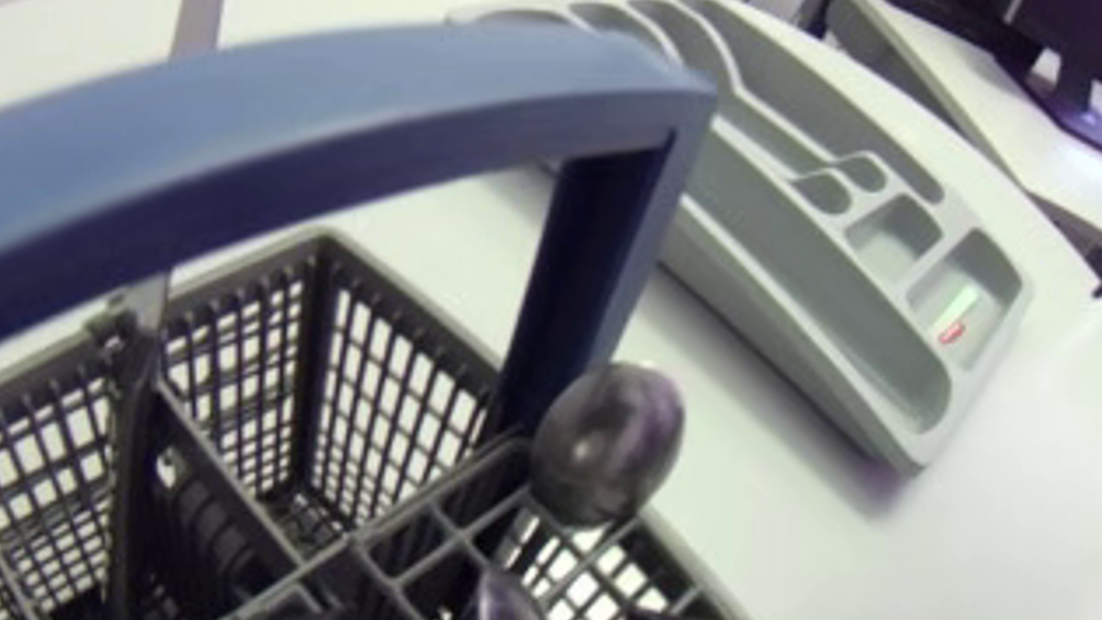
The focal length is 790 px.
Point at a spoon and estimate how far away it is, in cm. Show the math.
Pixel: (610, 436)
Endpoints: (551, 407), (661, 481)
Size in the image = sqrt((661 - 551)^2 + (481 - 407)^2) = 133 px
Real size: about 2.6 cm
Depth = focal length * real size / size in the image = 790 * 2.6 / 133 = 15.4 cm
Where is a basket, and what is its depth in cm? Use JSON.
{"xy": [306, 418], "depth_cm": 23.3}
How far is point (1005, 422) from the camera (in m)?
0.42
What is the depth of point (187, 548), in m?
0.18
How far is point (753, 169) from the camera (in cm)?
41.4
